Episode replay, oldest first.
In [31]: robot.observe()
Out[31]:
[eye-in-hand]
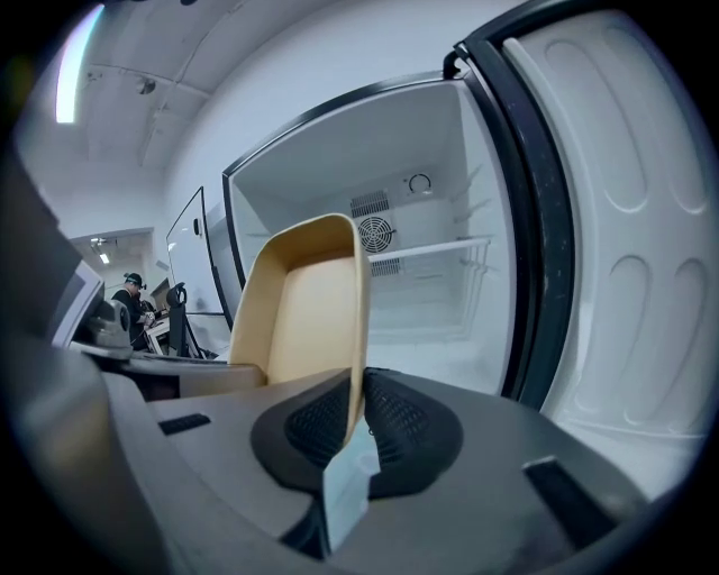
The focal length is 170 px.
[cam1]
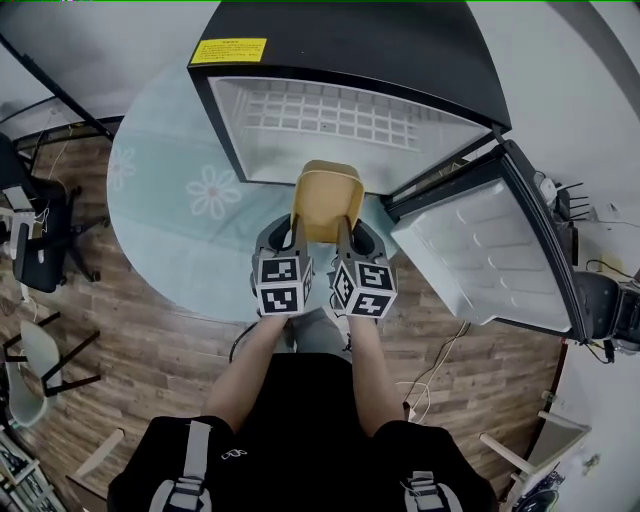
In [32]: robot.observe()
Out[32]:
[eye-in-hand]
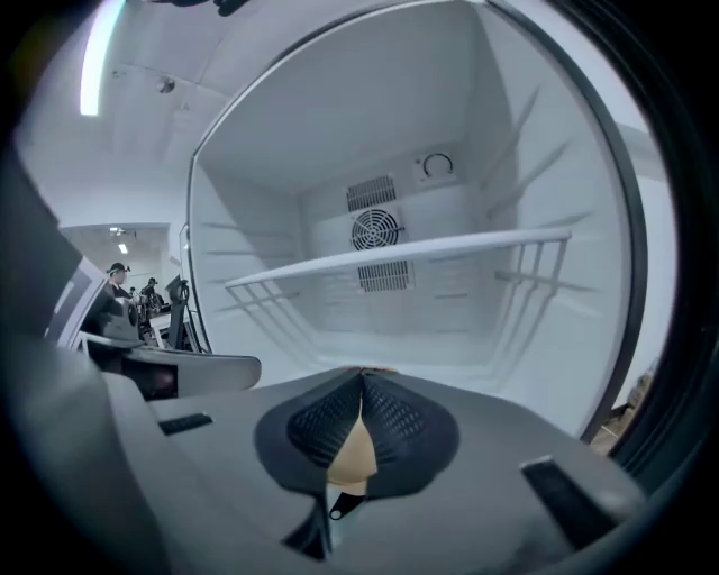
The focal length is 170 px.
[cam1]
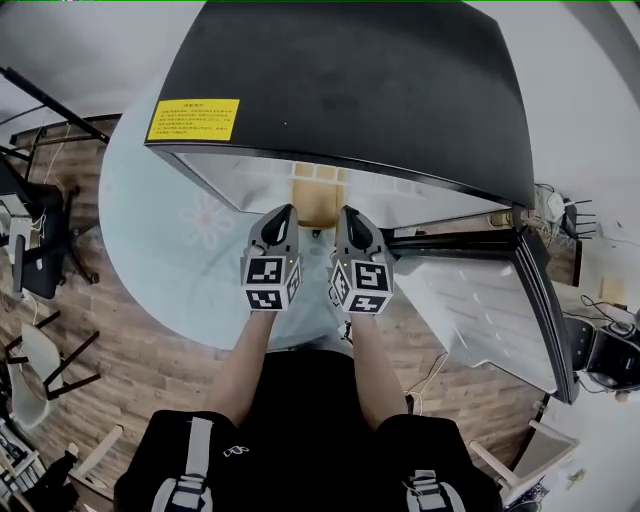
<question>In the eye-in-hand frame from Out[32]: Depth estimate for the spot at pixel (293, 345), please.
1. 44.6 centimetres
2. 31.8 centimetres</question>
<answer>2</answer>
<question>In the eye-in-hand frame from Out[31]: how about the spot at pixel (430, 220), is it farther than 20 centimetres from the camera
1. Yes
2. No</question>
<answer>1</answer>
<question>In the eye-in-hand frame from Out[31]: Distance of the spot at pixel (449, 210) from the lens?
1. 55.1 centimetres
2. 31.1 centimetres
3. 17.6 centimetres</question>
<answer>2</answer>
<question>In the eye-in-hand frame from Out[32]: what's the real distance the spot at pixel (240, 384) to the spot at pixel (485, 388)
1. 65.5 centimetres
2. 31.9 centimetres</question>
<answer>2</answer>
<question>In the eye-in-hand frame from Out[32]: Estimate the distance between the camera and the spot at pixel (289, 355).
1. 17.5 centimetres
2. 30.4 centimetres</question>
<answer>2</answer>
